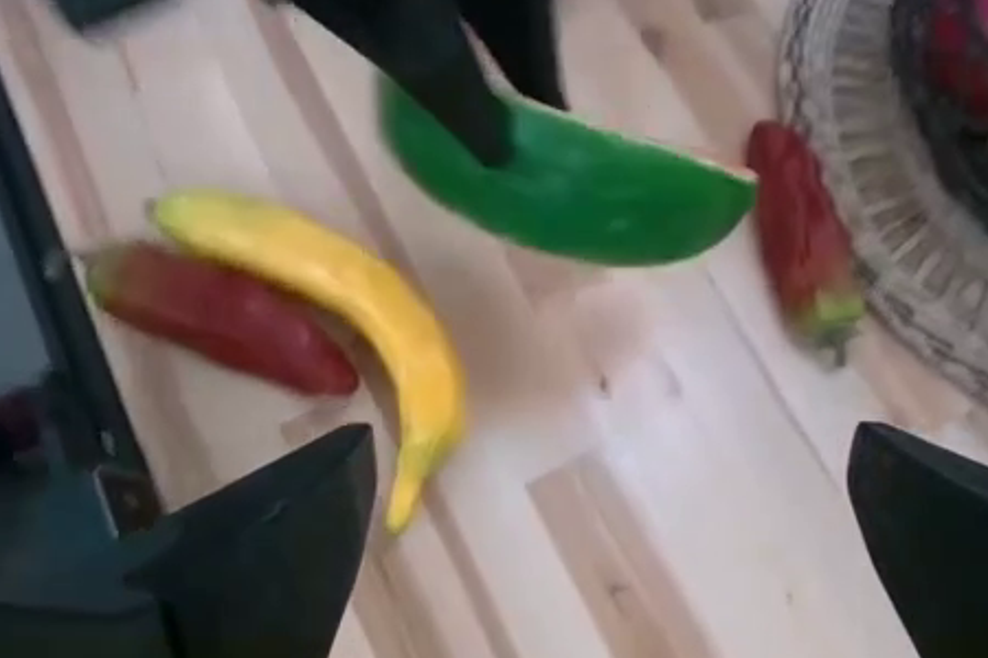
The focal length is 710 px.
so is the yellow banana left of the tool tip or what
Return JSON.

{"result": true}

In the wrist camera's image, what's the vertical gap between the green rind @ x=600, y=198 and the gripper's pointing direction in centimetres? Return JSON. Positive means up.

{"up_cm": 1.5}

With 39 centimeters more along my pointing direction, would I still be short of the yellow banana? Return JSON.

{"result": false}

